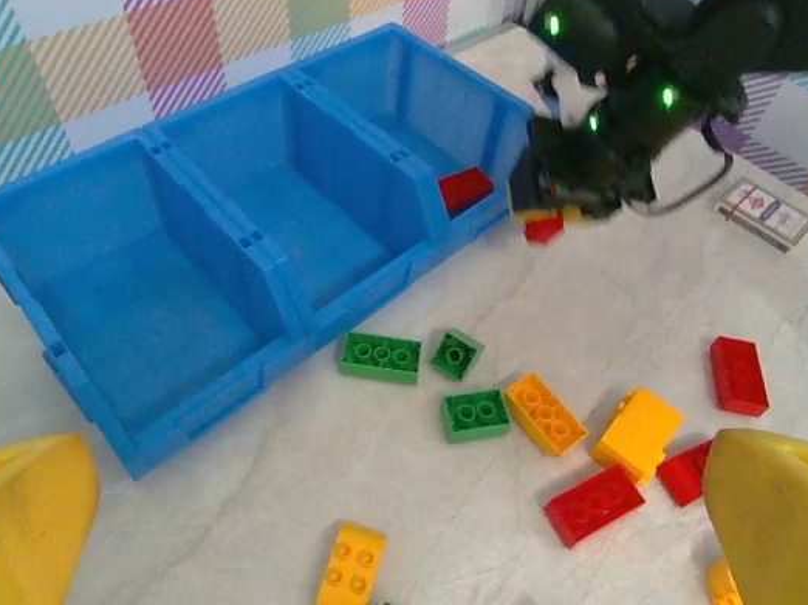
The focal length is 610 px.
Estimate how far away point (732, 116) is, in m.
0.37
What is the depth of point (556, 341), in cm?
54.6
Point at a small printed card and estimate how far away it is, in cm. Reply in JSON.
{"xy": [748, 203], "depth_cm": 66.2}
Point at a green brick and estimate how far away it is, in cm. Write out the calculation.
Position in the image: (373, 356)
Opposite edges: (343, 352), (418, 363)
Apparent size = √((418 - 343)² + (363 - 352)²) = 76 px
Physical size ≈ 6.4 cm
Depth = focal length × physical size / apparent size = 610 × 6.4 / 76 = 51.4 cm
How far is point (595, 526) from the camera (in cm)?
42.1
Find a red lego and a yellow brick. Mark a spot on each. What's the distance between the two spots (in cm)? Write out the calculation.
Red lego: at (599, 500), depth ≈ 43.0 cm
Yellow brick: at (537, 410), depth ≈ 47.8 cm
Difference across the image ≈ 6.0 cm
Depth difference = 47.8 - 43.0 = 4.8 cm
Total distance = √(difference across the image² + depth difference²) = √(6.0² + 4.8²) = 7.7 cm
